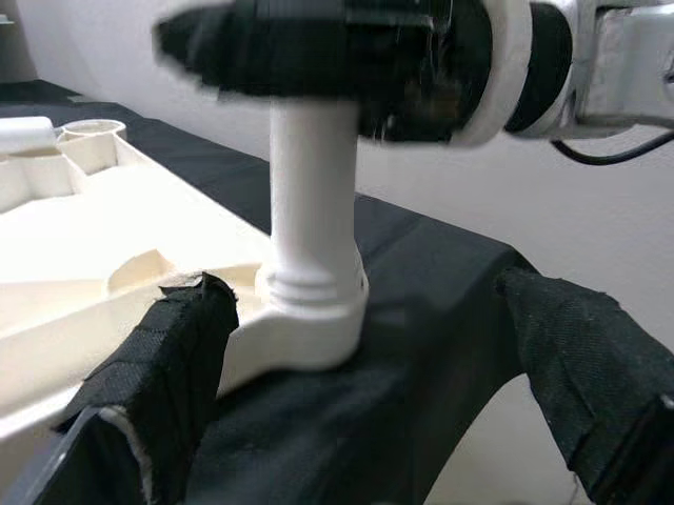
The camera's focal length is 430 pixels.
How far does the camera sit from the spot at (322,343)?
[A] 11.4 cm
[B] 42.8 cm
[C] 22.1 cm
C
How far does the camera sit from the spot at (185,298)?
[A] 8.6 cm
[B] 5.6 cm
A
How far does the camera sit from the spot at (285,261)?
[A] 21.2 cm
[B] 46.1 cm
A
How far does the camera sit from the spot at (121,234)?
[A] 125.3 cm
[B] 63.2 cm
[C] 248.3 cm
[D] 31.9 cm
D
